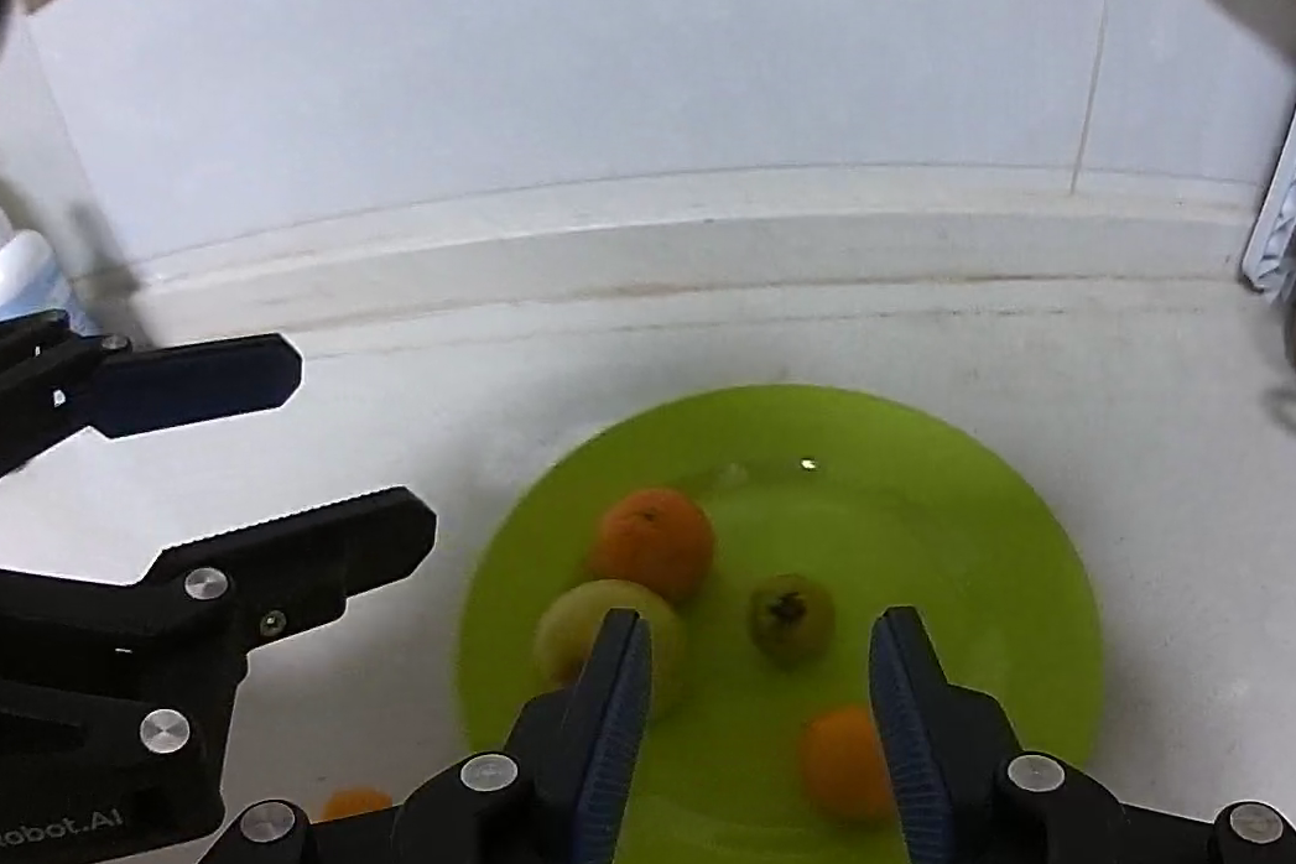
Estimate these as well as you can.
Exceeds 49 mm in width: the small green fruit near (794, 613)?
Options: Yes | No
No
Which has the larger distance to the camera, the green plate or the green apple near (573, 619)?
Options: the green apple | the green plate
the green plate
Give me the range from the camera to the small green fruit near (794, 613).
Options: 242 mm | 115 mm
242 mm
